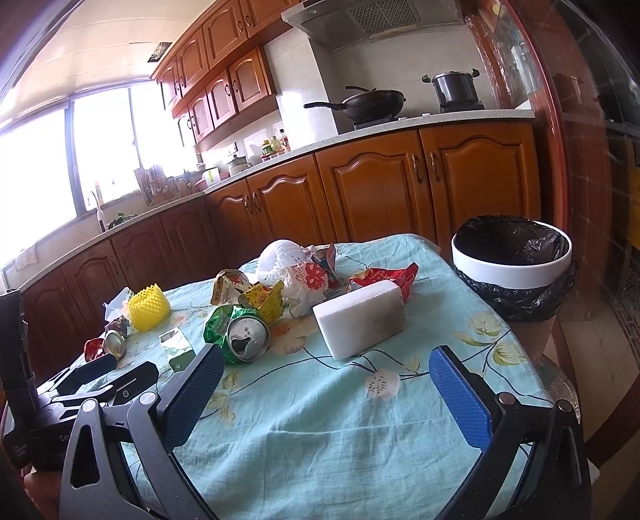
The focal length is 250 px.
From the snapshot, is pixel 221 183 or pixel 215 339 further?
pixel 221 183

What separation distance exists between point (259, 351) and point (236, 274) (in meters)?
0.166

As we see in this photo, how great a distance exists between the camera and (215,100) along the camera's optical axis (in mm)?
1359

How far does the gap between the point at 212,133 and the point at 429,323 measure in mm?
2038

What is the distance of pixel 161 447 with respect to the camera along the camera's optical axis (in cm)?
4.3

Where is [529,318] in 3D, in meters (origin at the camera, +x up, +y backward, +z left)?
(-0.051, -0.212, -0.239)

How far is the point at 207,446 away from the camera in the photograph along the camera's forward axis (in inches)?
5.97

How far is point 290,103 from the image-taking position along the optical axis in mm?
1192

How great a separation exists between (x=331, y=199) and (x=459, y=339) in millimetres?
945

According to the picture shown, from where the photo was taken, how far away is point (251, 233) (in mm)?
1399

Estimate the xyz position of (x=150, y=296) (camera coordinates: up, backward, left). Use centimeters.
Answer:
(-4.5, -42.5, 37.0)

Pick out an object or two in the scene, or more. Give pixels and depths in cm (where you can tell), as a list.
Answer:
- red wrapper [383, 274]
- white foam block [360, 316]: 21.0 cm
- black liner [512, 260]: 35.7 cm

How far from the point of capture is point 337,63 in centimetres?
114.2

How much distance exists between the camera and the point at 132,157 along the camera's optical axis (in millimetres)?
1420

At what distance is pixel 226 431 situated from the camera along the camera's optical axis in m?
0.168

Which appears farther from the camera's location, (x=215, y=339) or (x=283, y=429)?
(x=215, y=339)

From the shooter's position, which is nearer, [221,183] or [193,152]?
[221,183]

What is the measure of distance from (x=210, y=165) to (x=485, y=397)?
257.4 centimetres
